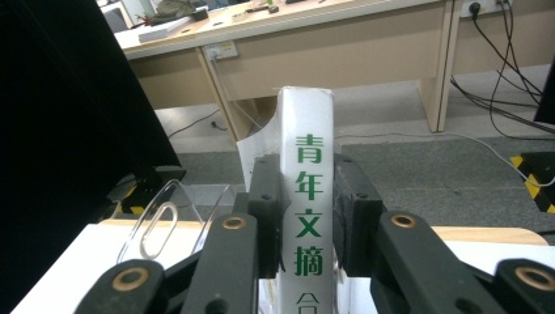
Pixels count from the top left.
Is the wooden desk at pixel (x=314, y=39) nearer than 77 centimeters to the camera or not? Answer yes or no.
no
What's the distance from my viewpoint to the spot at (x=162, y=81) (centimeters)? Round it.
172 centimeters
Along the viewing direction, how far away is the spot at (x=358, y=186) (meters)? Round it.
0.08 meters
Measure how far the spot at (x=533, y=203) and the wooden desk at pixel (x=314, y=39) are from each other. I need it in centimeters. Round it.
115 centimeters
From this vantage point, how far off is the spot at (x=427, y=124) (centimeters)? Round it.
163 centimeters
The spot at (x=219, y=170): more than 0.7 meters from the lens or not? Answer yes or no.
yes
